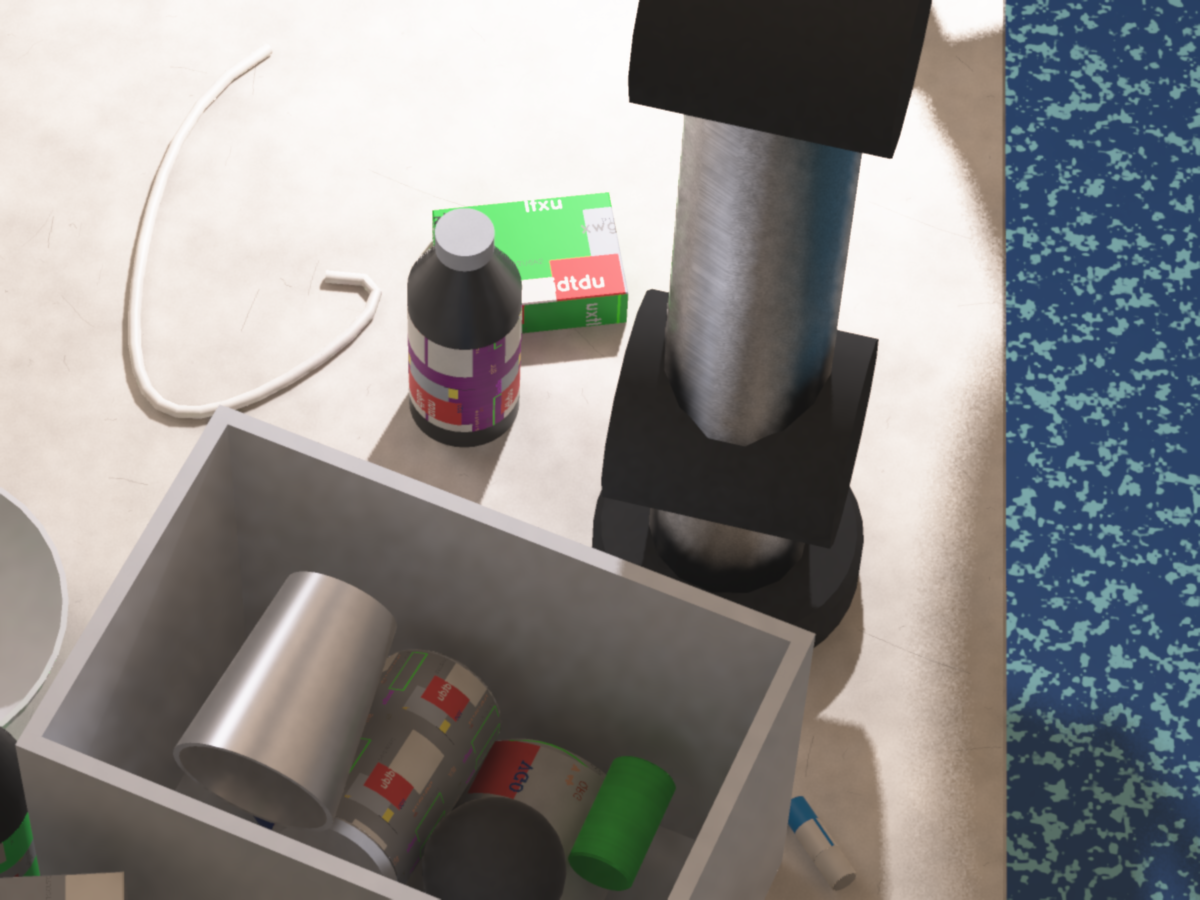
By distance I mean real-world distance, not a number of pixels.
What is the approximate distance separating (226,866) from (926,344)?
57.7cm

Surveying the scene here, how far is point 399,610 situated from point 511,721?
0.09 meters

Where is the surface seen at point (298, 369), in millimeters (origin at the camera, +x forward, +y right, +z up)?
(2111, -161, 43)

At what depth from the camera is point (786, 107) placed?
1.67 m

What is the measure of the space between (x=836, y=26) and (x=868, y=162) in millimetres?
563

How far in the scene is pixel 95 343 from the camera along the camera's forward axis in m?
2.12

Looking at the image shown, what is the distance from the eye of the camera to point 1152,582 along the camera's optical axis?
296.2 cm

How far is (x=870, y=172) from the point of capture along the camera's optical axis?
7.233 ft

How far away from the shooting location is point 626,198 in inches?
86.19

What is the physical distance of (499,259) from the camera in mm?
2006

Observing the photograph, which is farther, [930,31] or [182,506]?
[930,31]

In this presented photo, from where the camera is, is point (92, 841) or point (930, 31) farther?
point (930, 31)

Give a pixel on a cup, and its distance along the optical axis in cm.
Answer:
[292, 704], 175.8 cm

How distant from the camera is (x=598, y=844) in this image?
1847 mm

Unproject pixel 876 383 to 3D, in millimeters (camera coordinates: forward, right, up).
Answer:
(2125, 149, 36)

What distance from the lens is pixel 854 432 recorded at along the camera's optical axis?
1.92 metres

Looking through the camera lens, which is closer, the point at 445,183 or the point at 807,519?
the point at 807,519

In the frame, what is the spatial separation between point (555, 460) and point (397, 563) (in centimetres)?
23.8
